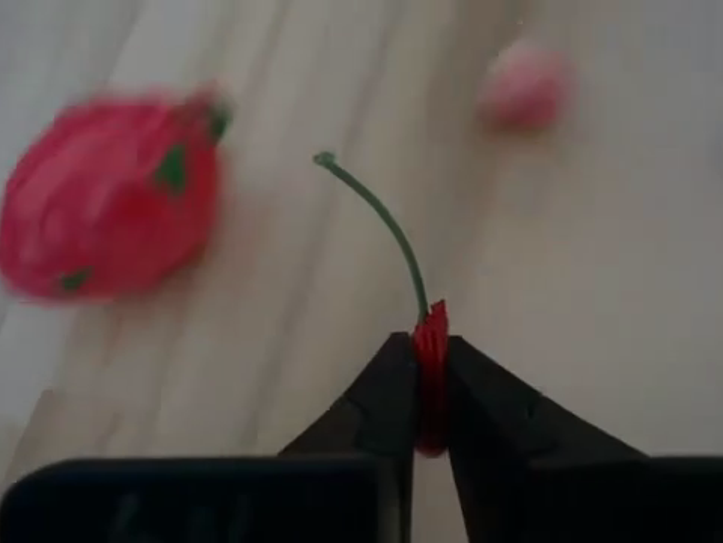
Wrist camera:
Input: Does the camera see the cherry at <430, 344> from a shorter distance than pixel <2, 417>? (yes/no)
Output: yes
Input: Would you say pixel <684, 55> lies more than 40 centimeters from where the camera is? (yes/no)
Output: no
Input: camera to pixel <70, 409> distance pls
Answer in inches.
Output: 5.9 inches
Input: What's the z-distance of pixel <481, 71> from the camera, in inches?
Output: 6.8 inches
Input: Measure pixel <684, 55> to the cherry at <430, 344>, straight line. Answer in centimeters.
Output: 15.4 centimeters
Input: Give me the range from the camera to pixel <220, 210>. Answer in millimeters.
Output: 164 millimeters
